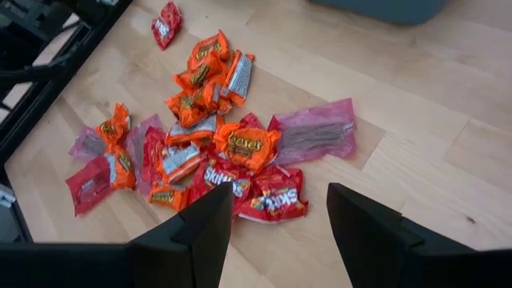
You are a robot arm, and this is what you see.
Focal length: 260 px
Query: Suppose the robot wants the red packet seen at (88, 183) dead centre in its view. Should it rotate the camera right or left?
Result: Left
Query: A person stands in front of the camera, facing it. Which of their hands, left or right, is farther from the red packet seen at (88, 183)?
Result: Left
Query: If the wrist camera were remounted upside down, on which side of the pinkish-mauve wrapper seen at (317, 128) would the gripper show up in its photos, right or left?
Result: Right
